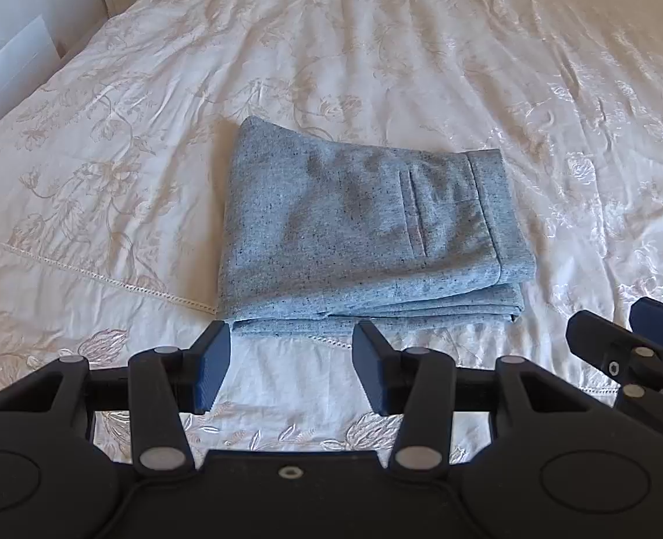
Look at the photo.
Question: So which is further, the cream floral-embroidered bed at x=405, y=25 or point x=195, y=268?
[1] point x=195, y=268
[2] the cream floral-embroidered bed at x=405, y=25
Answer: 2

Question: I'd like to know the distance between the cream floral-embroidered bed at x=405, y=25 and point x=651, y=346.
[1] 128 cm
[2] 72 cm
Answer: 2

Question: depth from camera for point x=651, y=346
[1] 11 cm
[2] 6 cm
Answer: 1

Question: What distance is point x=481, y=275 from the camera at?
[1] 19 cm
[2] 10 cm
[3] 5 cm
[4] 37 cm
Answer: 4

